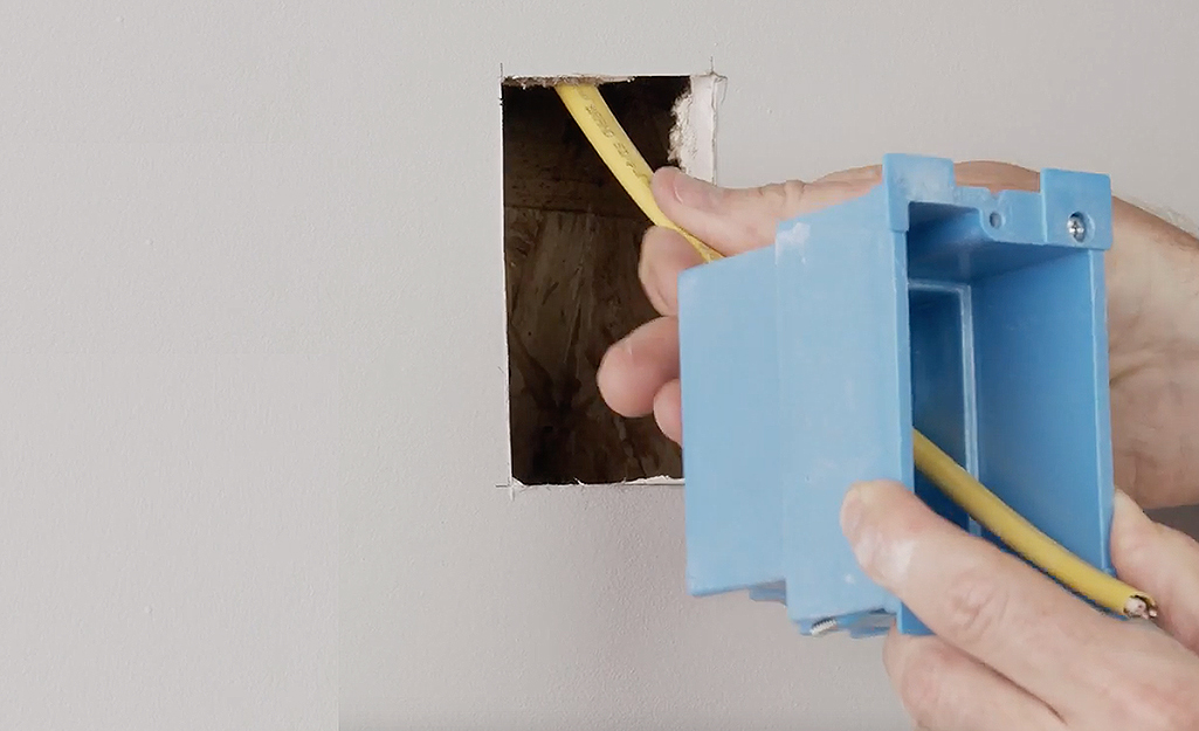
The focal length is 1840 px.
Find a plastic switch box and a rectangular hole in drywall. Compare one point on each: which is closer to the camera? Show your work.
Plastic switch box: at (888, 371), depth ≈ 32.6 cm
Rectangular hole in drywall: at (581, 278), depth ≈ 49.7 cm
Compare the depths: 32.6 < 49.7
Answer: plastic switch box
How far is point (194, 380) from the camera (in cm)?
40.7
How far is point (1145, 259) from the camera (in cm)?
43.0
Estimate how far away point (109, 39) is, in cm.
41.4
